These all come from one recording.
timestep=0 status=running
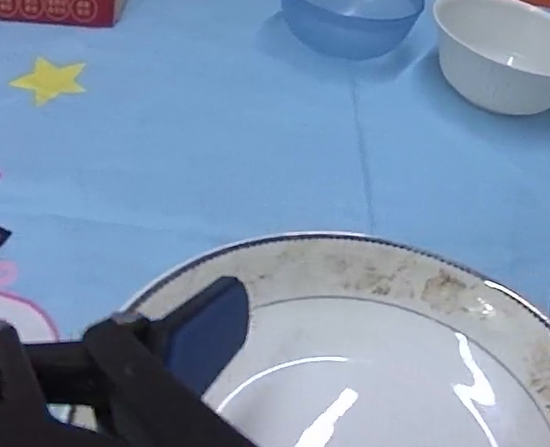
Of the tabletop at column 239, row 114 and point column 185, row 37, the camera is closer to the tabletop at column 239, row 114.
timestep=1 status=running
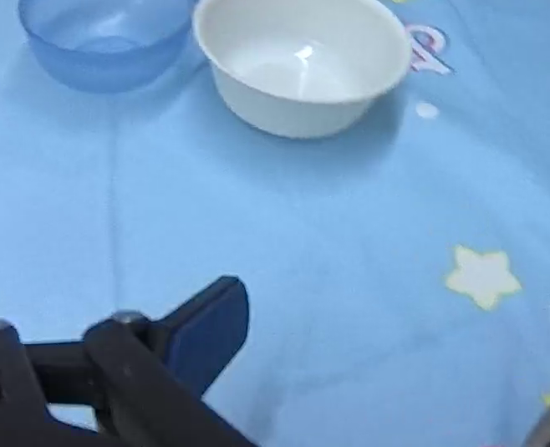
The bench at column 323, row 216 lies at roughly 11.8 inches from the camera.
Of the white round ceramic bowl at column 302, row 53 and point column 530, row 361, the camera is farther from the white round ceramic bowl at column 302, row 53.
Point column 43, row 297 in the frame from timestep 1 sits 9.9 inches from the camera.
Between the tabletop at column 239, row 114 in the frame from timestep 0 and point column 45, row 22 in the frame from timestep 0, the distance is 6.5 inches.
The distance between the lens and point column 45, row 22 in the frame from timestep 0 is 15.5 inches.
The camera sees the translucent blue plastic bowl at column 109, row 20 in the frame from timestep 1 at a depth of 14.3 inches.
